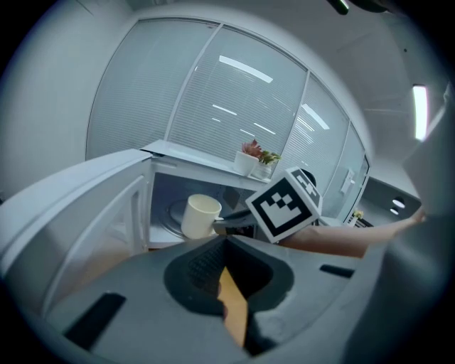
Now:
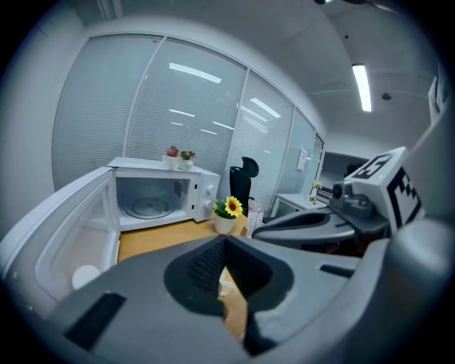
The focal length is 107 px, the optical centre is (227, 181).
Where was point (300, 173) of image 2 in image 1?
[342, 196]
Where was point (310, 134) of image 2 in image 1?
[359, 154]
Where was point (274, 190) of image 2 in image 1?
hidden
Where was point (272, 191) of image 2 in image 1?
hidden
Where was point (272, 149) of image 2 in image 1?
[322, 165]
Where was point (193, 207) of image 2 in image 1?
hidden
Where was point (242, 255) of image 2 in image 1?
on the gripper
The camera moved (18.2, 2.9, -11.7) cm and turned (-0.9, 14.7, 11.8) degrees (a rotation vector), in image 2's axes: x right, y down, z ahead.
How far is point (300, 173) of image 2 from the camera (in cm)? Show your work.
Match in image 1: (342, 196)
Lens distortion: too large to triangulate
Depth ≈ 215.5 cm
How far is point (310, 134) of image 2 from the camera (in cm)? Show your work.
Match in image 1: (359, 154)
Lens distortion: too large to triangulate
Depth ≈ 206.1 cm
